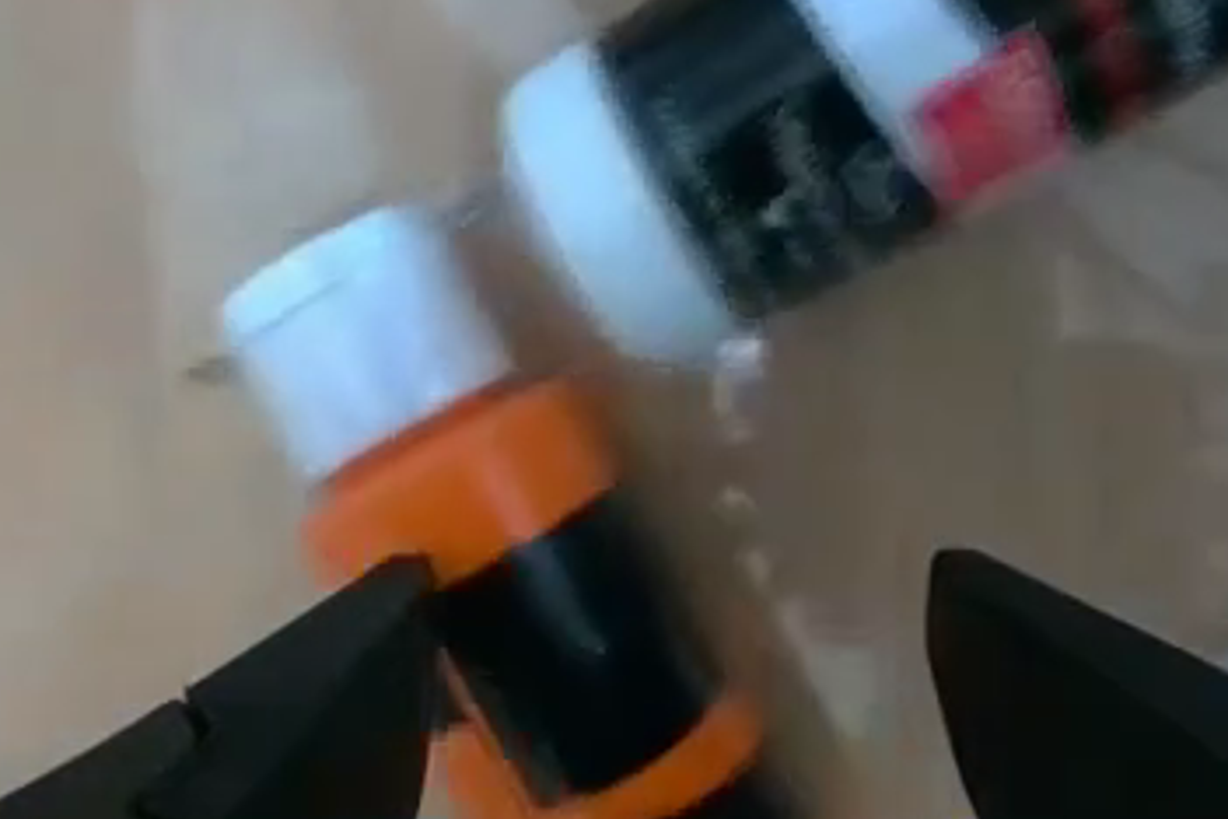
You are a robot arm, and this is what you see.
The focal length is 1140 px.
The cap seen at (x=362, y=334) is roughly 2.5 cm across.
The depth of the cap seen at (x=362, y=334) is 11.5 cm.
